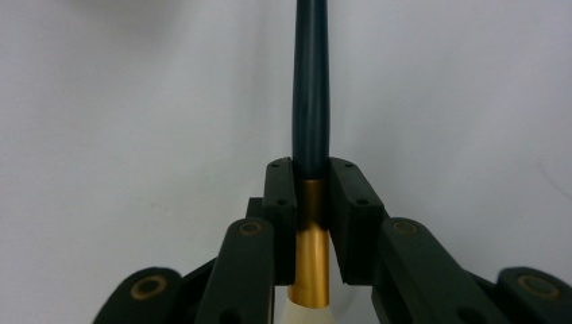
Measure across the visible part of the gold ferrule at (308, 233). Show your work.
True span: about 4.0 cm
Edge pixels: (308, 180), (308, 307)
Span in the image = 307 - 180 = 127 px
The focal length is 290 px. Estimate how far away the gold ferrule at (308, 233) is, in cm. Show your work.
Distance = focal length * true span / span in the image = 290 * 4.0 / 127 = 9.1 cm
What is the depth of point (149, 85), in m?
0.126
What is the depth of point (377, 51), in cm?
12.8
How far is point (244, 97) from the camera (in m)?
0.128
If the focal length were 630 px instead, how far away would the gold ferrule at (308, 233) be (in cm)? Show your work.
Distance = focal length * true span / span in the image = 630 * 4.0 / 127 = 19.8 cm
